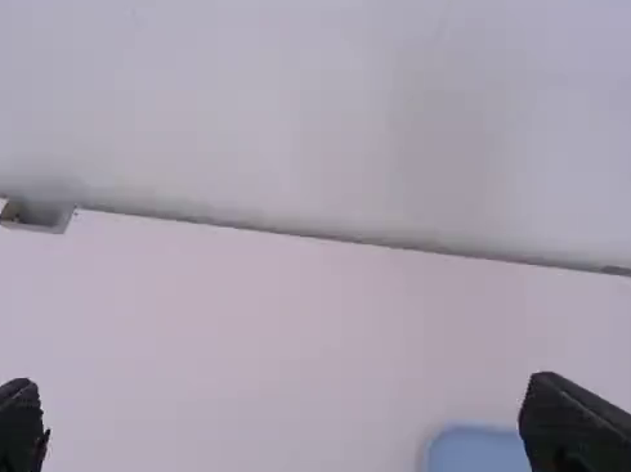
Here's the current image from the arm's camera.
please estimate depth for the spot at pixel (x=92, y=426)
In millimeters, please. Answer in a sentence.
The range from the camera to the spot at pixel (x=92, y=426) is 363 mm.
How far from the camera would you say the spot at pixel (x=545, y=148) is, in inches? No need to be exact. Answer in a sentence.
Relative to the camera, the spot at pixel (x=545, y=148) sits at a depth of 16 in.
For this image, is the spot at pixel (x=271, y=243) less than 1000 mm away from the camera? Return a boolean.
true
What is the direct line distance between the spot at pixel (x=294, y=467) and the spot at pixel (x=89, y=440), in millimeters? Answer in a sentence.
The segment joining the spot at pixel (x=294, y=467) and the spot at pixel (x=89, y=440) has a length of 149 mm.
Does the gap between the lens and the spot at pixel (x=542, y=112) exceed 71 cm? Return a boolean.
false
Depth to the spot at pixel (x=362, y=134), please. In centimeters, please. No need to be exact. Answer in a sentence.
The distance between the lens and the spot at pixel (x=362, y=134) is 41 cm.
